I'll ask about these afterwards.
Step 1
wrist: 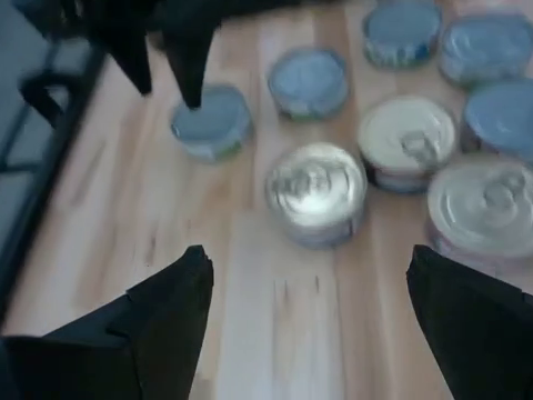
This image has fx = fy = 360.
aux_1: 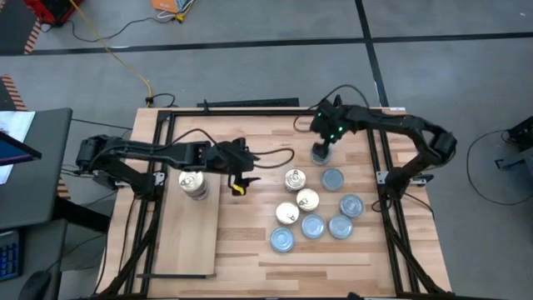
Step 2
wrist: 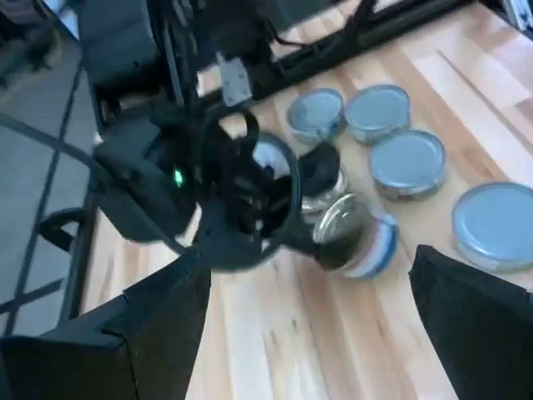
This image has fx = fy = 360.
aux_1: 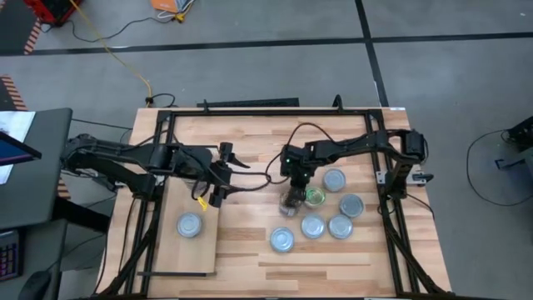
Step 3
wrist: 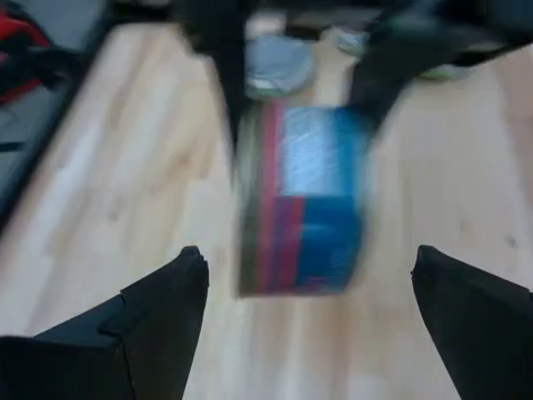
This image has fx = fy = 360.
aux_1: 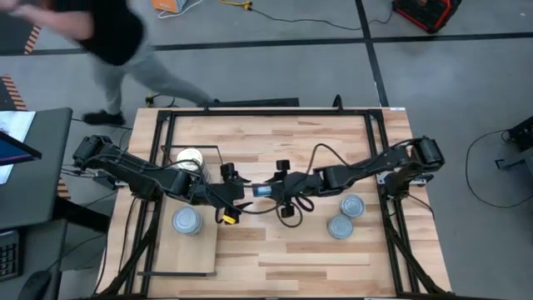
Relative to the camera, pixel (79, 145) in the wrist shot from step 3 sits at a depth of 477 millimeters.
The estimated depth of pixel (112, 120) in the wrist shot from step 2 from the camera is 282 millimeters.
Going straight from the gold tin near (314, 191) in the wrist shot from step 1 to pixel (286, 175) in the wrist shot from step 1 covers 31 millimeters.
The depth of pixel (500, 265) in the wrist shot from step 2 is 322 millimeters.
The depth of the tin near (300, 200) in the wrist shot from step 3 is 120 millimeters.
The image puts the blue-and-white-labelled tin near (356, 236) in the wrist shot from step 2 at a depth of 338 millimeters.
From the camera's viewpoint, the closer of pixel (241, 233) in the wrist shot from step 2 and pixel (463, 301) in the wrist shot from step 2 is pixel (463, 301) in the wrist shot from step 2.
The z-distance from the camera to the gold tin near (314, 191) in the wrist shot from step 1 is 299 millimeters.
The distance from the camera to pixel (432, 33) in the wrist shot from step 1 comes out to 377 millimeters.
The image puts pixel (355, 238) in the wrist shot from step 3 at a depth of 124 millimeters.
